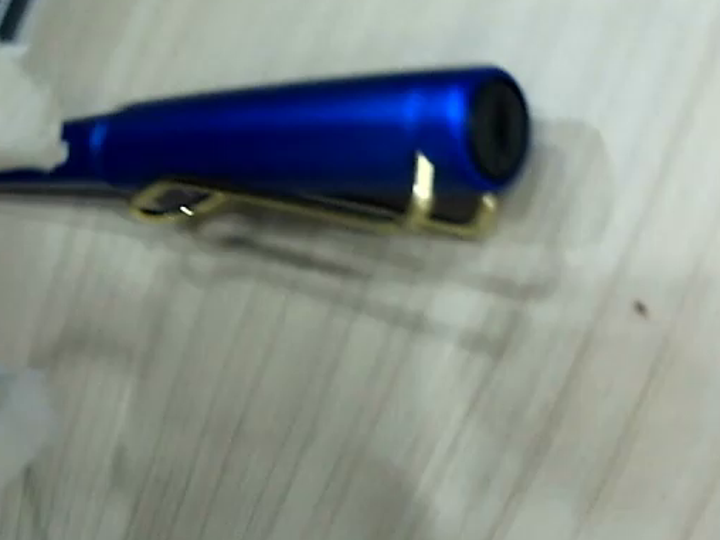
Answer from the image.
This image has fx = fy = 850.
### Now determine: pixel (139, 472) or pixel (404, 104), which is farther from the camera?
It would be pixel (139, 472).

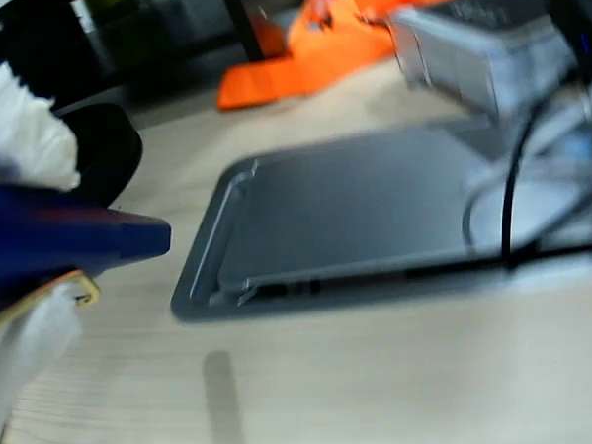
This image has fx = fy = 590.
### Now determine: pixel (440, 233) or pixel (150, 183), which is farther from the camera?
It would be pixel (150, 183).

